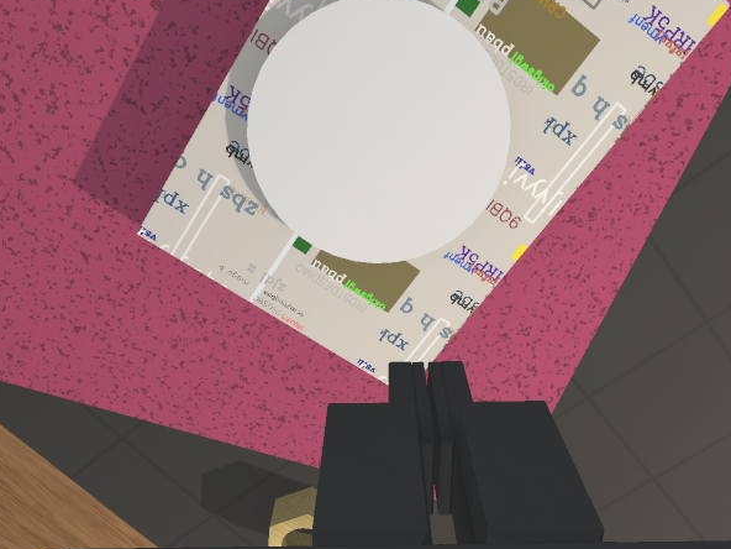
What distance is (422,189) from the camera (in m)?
0.20

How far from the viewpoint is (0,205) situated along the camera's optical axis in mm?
222

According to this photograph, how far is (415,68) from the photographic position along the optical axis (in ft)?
0.61

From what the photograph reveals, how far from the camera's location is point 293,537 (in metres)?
0.28

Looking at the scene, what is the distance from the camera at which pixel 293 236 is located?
21.1cm

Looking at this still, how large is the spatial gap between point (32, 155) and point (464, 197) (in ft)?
0.51

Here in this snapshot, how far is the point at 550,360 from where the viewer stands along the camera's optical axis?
243 mm

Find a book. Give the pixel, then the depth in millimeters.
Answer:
(558, 134), 196 millimeters

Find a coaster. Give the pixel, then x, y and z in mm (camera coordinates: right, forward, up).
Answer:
(378, 129), at (4, 193, 48)

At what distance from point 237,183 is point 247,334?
67 mm

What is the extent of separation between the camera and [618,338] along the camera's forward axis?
0.24 m

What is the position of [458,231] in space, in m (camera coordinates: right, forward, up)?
(0.033, 0.205, 0.015)

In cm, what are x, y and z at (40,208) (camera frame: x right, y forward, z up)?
(-12.2, 22.2, 2.5)

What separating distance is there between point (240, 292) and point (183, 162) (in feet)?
0.17

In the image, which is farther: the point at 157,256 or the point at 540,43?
the point at 157,256

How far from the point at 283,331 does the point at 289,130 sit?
0.09 metres

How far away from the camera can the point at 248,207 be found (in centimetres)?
20.7
